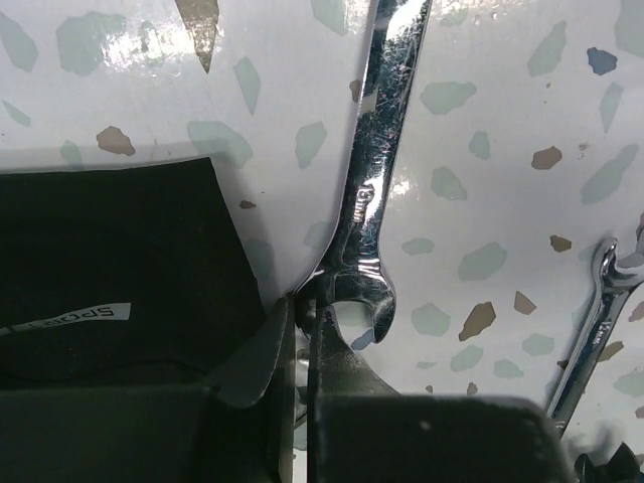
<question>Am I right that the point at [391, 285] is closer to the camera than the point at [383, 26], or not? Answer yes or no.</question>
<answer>No.</answer>
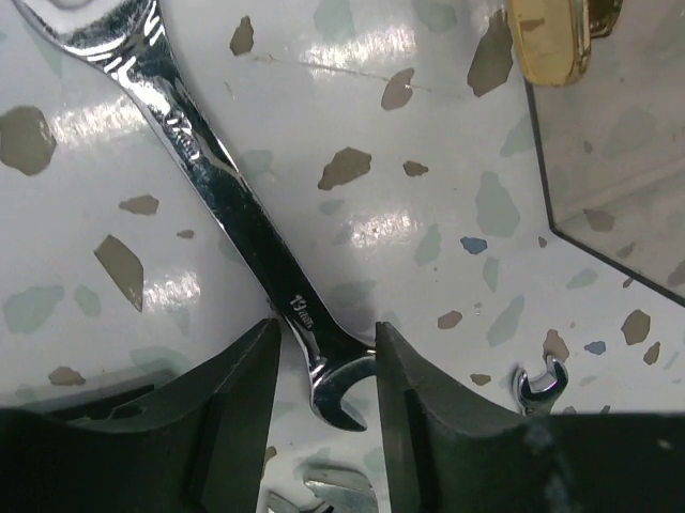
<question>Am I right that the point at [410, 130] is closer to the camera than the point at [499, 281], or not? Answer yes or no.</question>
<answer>Yes.</answer>
